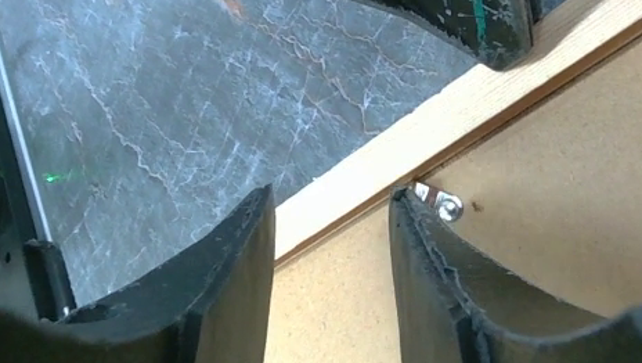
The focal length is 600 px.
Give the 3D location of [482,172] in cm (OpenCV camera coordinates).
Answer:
(4.4, -0.3, 16.1)

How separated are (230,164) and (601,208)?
14.3 centimetres

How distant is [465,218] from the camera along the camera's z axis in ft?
0.539

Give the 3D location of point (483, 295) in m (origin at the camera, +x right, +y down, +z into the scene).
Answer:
(0.022, 0.015, 0.081)

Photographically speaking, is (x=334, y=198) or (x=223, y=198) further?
(x=223, y=198)

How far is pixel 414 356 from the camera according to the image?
4.08 inches

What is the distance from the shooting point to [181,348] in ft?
0.205

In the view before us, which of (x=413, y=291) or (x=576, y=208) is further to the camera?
(x=576, y=208)

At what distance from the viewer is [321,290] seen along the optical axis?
195 millimetres

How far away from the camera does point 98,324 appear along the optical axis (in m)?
0.067

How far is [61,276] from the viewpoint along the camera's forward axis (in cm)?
31.5

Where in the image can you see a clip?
[442,204]

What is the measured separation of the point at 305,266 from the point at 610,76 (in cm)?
10.9

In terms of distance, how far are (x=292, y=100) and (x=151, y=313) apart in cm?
15.3

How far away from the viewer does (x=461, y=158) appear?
16.5cm

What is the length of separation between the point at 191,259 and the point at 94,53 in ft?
0.814

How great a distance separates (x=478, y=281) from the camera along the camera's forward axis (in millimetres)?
87

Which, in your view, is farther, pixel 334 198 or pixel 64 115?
pixel 64 115
